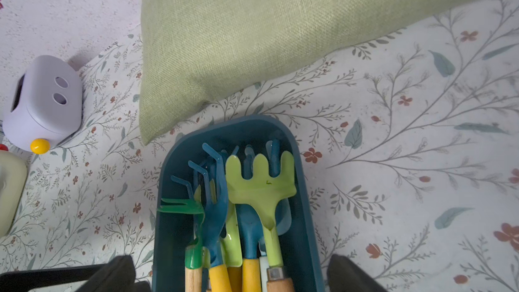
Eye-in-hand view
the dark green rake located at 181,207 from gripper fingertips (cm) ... 15.2
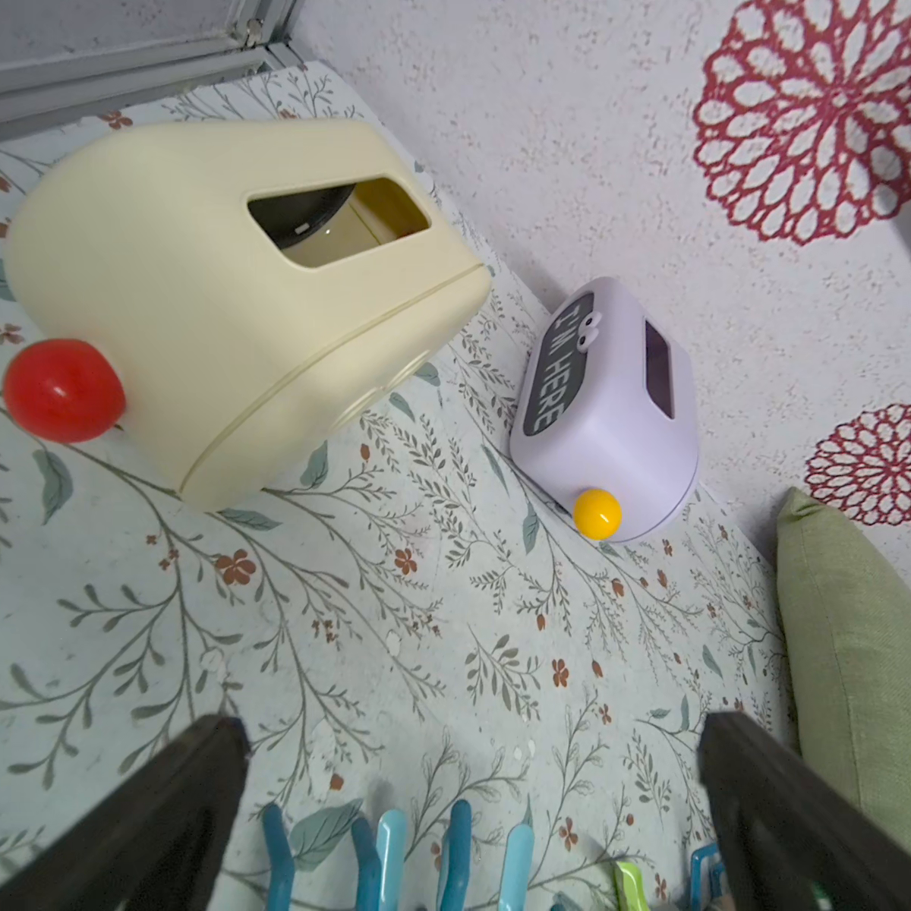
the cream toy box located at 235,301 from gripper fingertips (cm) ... 13.6
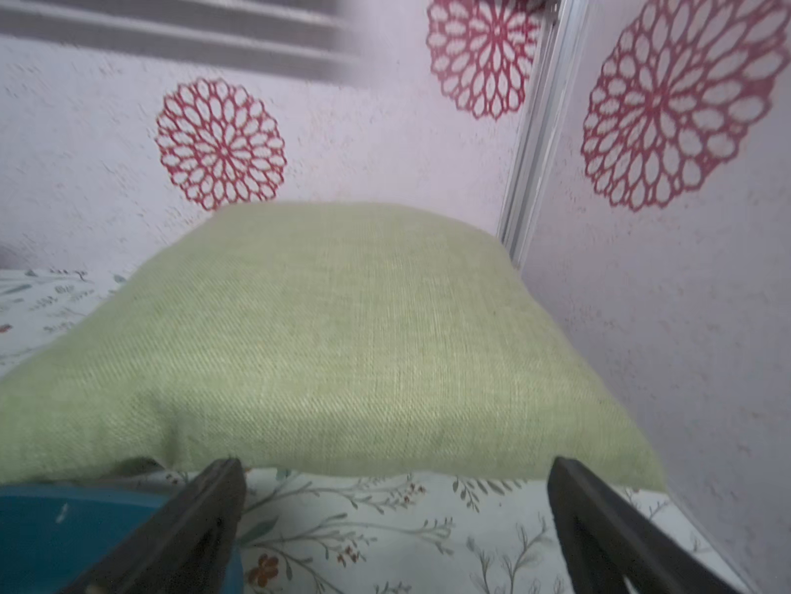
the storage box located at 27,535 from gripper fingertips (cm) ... 19.1
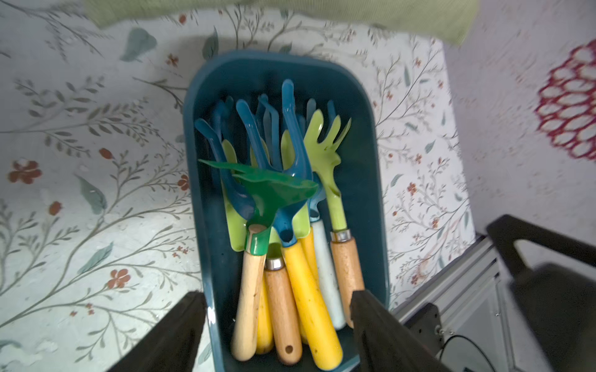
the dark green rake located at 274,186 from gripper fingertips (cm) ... 7.2
